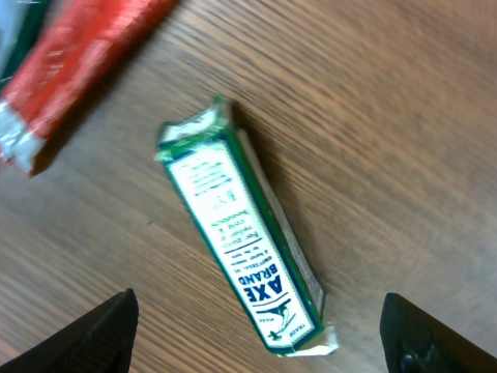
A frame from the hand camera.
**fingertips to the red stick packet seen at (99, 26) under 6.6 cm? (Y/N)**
N

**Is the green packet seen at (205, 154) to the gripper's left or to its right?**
left

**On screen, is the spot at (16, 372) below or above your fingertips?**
below

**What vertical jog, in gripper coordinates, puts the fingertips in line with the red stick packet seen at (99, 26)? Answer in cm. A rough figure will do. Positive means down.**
-7

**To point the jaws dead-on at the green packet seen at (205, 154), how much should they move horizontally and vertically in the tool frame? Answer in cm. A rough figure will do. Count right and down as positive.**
(-2, -3)

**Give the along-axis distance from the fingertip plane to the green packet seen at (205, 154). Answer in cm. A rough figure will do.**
3

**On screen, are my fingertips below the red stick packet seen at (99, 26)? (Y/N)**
Y

